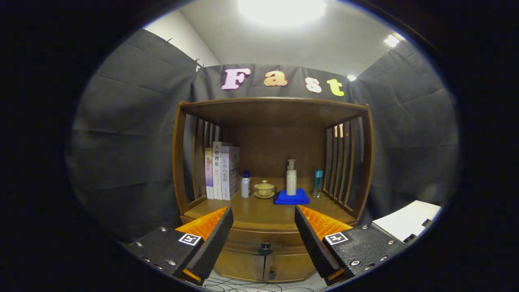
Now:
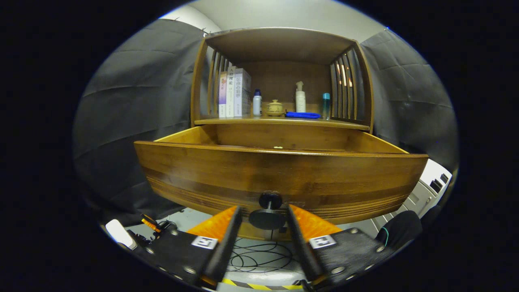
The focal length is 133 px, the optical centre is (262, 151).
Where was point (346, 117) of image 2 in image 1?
[337, 194]
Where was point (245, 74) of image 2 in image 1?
[232, 151]
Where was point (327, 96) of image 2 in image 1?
[319, 174]
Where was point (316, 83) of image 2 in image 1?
[309, 150]
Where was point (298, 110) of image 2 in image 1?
[288, 191]
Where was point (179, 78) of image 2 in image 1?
[167, 127]
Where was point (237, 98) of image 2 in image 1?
[224, 182]
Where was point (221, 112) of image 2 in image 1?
[209, 193]
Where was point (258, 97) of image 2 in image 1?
[246, 180]
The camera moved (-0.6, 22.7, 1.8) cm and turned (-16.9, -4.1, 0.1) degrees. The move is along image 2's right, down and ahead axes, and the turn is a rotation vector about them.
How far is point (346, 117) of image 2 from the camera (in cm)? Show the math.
In image 1: (337, 194)
Lens distortion: too large to triangulate
Depth: about 43.9 cm
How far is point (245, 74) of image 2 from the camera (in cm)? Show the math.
In image 1: (232, 151)
Lens distortion: too large to triangulate
Depth: about 48.6 cm
